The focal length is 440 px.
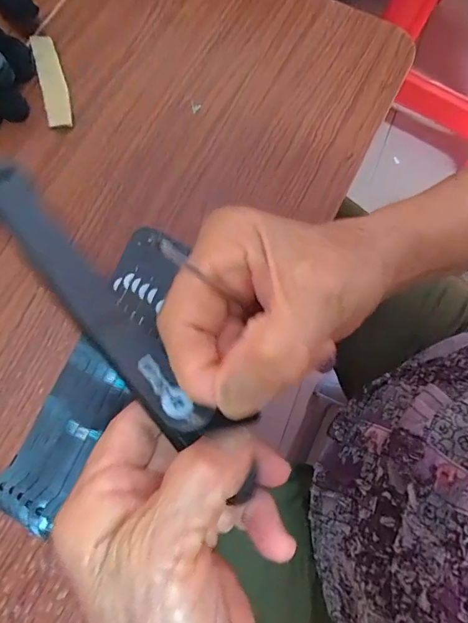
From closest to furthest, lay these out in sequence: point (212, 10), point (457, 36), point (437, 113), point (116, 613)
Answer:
point (116, 613) → point (212, 10) → point (437, 113) → point (457, 36)

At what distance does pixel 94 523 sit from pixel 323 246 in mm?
127

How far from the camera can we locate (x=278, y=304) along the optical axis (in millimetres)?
148

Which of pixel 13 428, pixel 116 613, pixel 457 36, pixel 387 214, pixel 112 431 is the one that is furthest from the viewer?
pixel 457 36

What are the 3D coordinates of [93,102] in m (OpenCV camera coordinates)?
(-0.111, -0.165, 0.343)

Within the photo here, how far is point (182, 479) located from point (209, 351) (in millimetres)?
44

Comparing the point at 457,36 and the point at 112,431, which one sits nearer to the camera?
the point at 112,431

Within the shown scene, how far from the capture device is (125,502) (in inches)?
6.01

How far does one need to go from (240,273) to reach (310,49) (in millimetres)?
301

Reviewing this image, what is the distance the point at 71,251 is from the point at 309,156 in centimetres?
20.8

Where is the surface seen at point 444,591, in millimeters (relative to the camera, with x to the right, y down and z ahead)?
(96, 128, 199)

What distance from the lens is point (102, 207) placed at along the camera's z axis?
315mm

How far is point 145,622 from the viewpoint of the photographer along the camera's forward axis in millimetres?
128

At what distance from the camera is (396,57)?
1.177ft

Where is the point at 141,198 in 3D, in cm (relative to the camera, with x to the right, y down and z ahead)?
(-6.9, -8.4, 32.6)

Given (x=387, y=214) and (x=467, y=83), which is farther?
(x=467, y=83)

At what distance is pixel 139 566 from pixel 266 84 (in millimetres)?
346

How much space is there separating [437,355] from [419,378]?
5.0 cm

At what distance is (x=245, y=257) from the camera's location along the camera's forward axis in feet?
0.52

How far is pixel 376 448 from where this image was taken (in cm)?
31.7

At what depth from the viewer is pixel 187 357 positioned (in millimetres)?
155

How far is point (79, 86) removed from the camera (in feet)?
1.14

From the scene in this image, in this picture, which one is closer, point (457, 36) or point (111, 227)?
point (111, 227)
